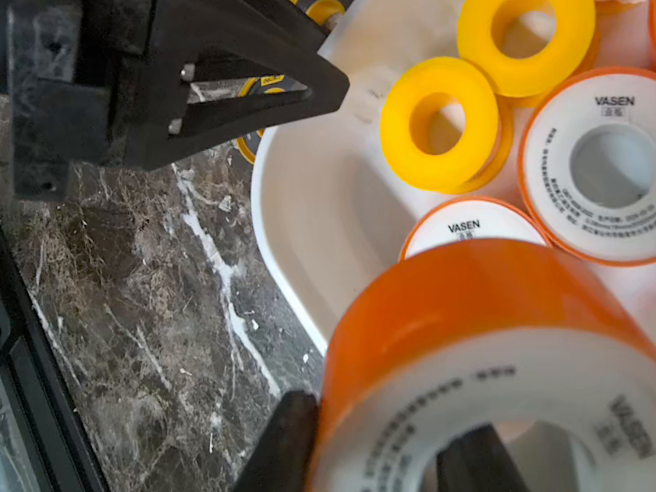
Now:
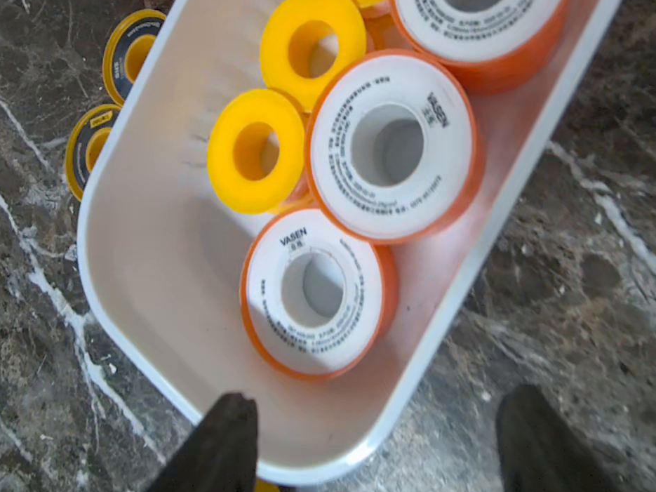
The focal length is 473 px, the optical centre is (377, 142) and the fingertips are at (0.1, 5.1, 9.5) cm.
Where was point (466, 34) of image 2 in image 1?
out of view
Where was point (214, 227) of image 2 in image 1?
[370, 190]
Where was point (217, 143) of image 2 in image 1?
[394, 104]
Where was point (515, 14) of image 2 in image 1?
out of view
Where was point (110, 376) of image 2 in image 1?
[252, 331]
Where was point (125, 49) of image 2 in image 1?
[305, 9]
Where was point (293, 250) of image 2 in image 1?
[459, 240]
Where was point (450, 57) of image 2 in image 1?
out of view
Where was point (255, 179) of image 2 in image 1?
[430, 153]
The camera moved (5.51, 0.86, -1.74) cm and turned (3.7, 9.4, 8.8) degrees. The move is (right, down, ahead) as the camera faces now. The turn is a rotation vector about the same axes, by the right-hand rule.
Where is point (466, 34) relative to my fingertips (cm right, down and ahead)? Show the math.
Same point in image 1: out of view, so can't triangulate
Depth by eye ≈ 18.1 cm
Right of the camera ≈ 3.4 cm
Down from the camera ≈ -3.9 cm
From the fingertips = (right, down, depth) − fingertips = (3.4, -3.9, 18.1) − (0.1, 5.1, 9.5) = (3.3, -9.0, 8.6) cm
Between the fingers? no
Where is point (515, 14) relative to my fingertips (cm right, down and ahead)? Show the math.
Same point in image 1: out of view, so can't triangulate
Depth by eye ≈ 17.5 cm
Right of the camera ≈ 5.1 cm
Down from the camera ≈ -4.4 cm
From the fingertips = (right, down, depth) − fingertips = (5.1, -4.4, 17.5) − (0.1, 5.1, 9.5) = (5.0, -9.5, 8.0) cm
Between the fingers? no
